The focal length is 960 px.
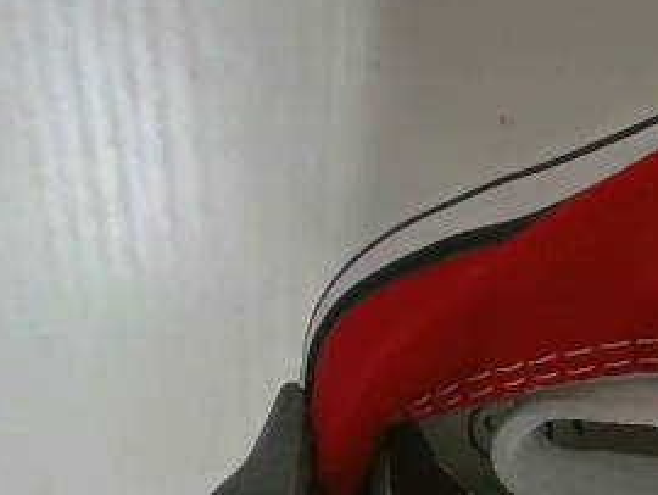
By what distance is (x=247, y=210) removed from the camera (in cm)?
20.8

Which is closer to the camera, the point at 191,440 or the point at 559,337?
the point at 559,337

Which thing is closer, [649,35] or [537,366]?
[537,366]

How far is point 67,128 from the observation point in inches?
7.93

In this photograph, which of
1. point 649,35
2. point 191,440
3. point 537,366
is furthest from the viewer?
point 191,440

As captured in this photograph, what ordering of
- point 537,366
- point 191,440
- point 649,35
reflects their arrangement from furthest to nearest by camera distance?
point 191,440 → point 649,35 → point 537,366

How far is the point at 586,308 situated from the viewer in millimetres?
144

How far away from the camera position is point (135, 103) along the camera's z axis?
20.0 centimetres

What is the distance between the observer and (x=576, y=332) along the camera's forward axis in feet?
0.467

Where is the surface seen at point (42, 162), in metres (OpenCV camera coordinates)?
(-0.060, -0.018, 0.204)

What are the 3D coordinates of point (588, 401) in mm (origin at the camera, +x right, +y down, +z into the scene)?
(39, 23, 140)

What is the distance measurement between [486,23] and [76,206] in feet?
0.309

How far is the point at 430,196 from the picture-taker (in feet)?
0.679

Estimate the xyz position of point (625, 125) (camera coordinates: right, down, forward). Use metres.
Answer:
(0.063, -0.026, 0.201)

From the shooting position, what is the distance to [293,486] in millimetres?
100

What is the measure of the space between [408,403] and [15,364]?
0.406 ft

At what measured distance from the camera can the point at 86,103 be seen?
0.655ft

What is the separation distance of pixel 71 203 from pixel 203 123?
0.034 metres

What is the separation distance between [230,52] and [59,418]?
9.6 cm

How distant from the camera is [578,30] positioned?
19.4cm

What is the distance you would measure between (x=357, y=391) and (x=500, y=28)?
0.313 feet

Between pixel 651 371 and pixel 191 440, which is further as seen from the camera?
pixel 191 440
